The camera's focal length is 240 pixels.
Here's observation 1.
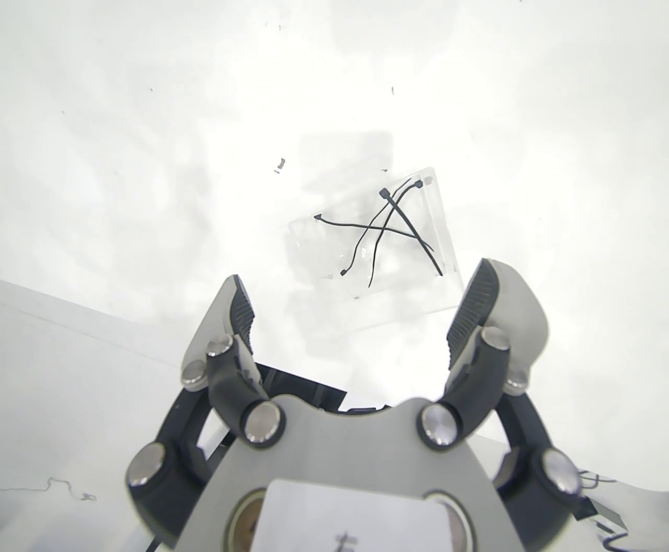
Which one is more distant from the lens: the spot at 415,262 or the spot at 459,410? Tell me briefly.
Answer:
Looks like the spot at 415,262.
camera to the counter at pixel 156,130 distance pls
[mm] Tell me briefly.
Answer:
Looks like 173 mm.
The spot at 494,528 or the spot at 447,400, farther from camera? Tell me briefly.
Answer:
I'd go with the spot at 447,400.
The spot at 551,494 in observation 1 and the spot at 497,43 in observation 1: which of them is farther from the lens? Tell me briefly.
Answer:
Looks like the spot at 497,43 in observation 1.
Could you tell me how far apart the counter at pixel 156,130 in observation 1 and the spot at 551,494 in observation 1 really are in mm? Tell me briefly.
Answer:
approx 273 mm
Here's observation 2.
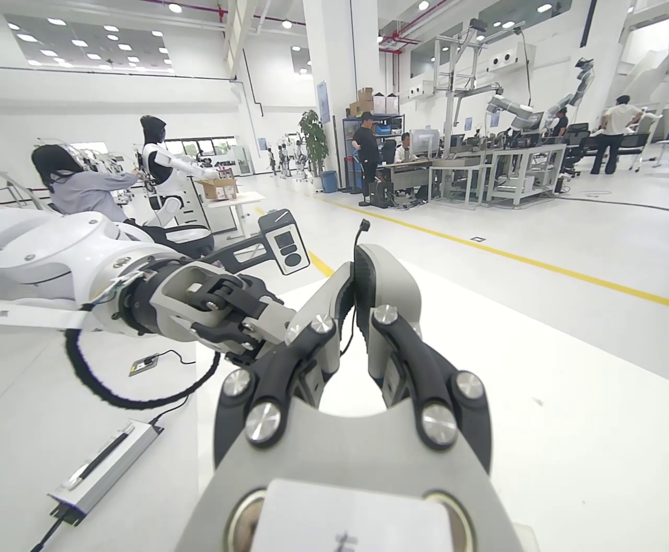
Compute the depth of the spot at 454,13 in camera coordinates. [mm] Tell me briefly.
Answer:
The spot at 454,13 sits about 5045 mm away.
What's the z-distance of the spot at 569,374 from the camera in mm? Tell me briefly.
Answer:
The depth is 358 mm.
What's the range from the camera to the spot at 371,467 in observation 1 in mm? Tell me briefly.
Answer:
51 mm from the camera.
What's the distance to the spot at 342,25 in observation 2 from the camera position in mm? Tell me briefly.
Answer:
Around 3703 mm.
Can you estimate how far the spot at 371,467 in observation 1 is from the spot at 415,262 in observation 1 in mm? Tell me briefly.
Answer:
~156 mm
